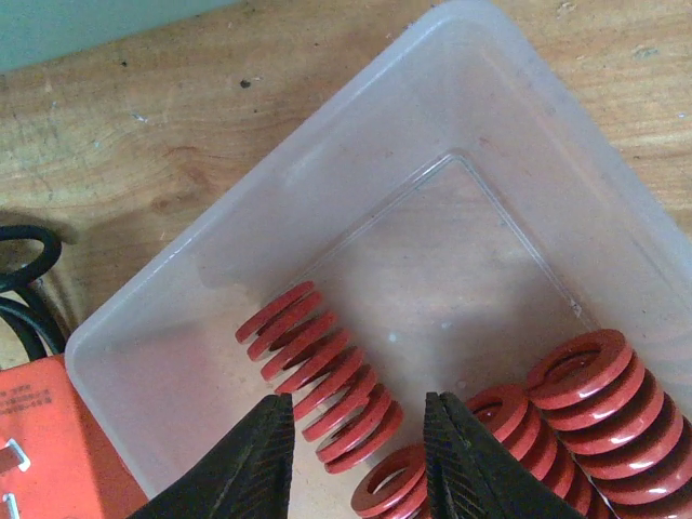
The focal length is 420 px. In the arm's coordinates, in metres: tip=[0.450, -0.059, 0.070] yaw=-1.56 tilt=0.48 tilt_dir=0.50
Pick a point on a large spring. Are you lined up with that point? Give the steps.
Large spring: at (628, 435)
Where the gripper would land: (382, 374)
Gap right in the picture ≈ 0.061 m
Gap up in the picture ≈ -0.007 m
Picture right, in the arm's axes = (cos(yaw), sin(yaw)) = (cos(-1.56), sin(-1.56)) = (0.011, -1.000)
Picture up, in the arm's axes = (-sin(yaw), cos(yaw)) = (1.000, 0.011)
Move = gap right × picture right + gap up × picture up = 0.061 × (0.011, -1.000) + (-0.007) × (1.000, 0.011) = (-0.006, -0.061) m
Goal = tip + move = (0.450, -0.059) + (-0.006, -0.061) = (0.444, -0.120) m
Length of the move = √((-0.006)² + (-0.061)²) = 0.061 m
Lined up (within 0.02 m)? 0.061 ≥ 0.02, so no
